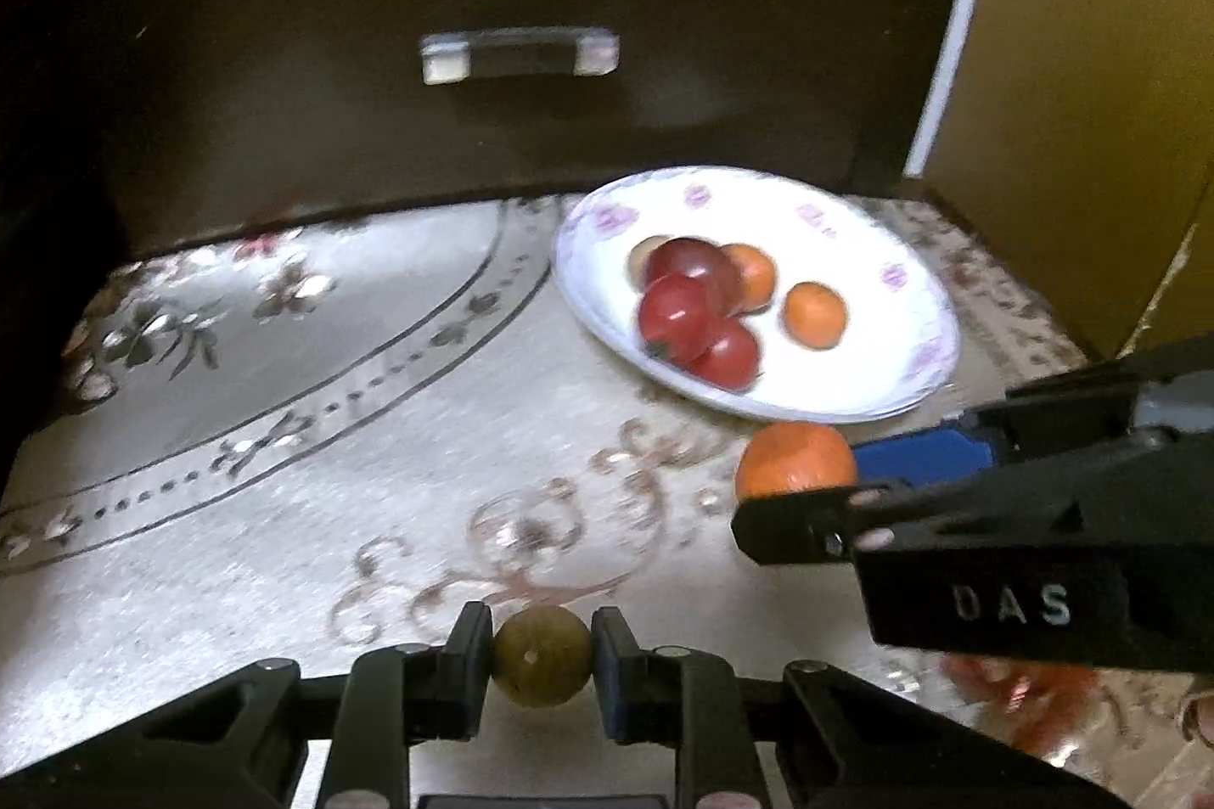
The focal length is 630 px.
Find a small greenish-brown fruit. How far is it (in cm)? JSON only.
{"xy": [542, 648], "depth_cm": 13.2}
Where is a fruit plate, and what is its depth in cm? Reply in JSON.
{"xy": [901, 345], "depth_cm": 24.5}
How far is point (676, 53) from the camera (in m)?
0.269
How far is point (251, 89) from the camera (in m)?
0.239
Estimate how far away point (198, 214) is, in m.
0.282
